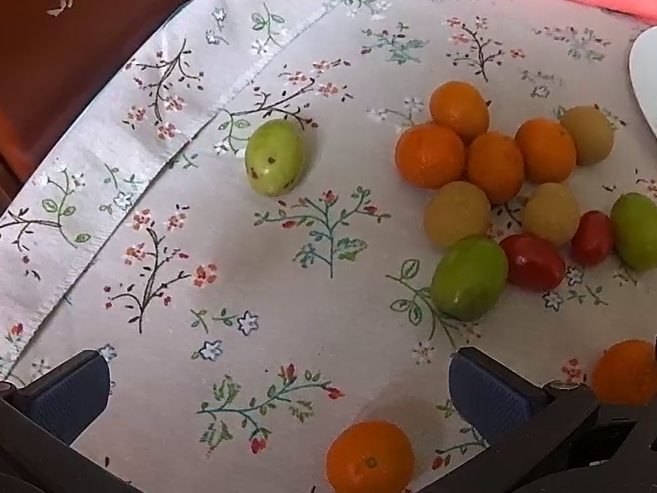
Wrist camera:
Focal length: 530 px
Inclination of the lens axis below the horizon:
60 degrees
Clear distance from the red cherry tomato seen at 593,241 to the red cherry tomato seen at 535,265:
0.5 inches
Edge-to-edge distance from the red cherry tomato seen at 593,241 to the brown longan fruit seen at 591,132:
1.5 inches
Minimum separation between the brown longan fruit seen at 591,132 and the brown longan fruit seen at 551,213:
1.4 inches
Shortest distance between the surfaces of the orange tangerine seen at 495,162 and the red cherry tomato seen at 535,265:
0.8 inches
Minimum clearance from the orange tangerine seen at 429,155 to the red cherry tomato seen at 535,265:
1.4 inches
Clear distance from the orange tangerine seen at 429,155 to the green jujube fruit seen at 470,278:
1.3 inches
